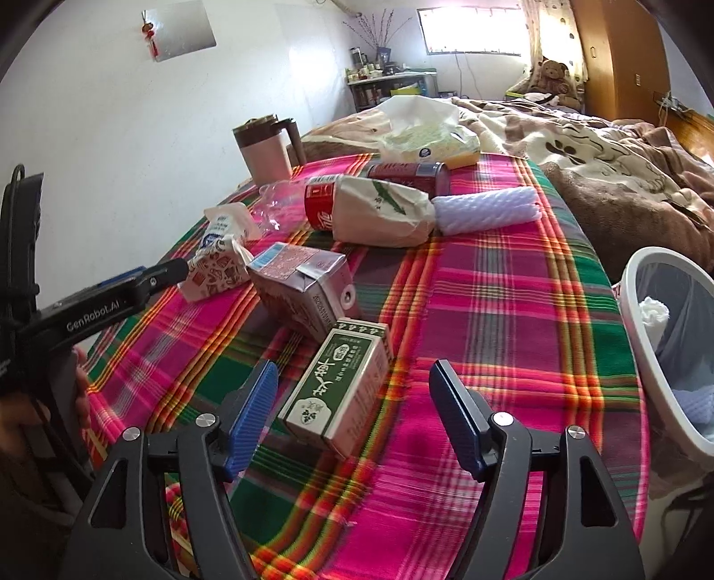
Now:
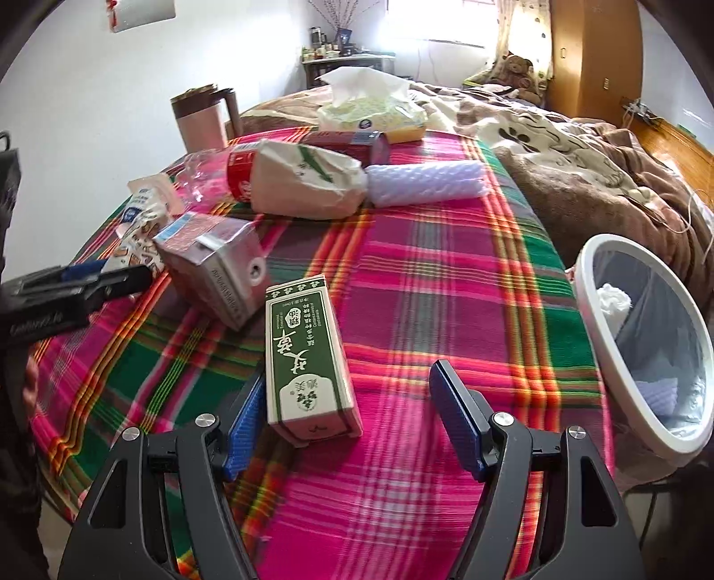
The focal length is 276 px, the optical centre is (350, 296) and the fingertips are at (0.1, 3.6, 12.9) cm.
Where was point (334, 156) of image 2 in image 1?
[405, 189]
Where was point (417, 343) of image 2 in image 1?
[485, 357]
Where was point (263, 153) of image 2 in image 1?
[342, 188]
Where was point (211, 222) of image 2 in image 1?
[306, 254]
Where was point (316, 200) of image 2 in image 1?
[392, 231]
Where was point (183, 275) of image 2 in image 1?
[278, 298]
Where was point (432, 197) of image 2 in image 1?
[493, 224]
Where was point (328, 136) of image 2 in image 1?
[394, 168]
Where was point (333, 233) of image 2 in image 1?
[409, 260]
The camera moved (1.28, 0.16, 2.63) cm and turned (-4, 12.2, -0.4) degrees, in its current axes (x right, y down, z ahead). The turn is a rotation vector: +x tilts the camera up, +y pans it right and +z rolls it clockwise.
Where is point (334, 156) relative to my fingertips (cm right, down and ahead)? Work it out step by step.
In image 1: (405, 189)
Lens distortion: too large to triangulate
Depth ≈ 19.3 cm
Right of the camera ≈ -1.2 cm
Down from the camera ≈ -10.8 cm
From the fingertips = (right, down, depth) − fingertips = (-1.2, -10.8, 19.3) − (0.1, 3.6, 12.9) = (-1.3, -14.4, 6.4) cm
Between the fingers? no
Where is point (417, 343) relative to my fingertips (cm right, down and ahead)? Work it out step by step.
In image 1: (485, 357)
Lens distortion: too large to triangulate
Depth ≈ 13.8 cm
Right of the camera ≈ 3.5 cm
Down from the camera ≈ 2.4 cm
From the fingertips = (right, down, depth) − fingertips = (3.5, 2.4, 13.8) − (0.1, 3.6, 12.9) = (3.4, -1.2, 0.9) cm
Between the fingers? maybe
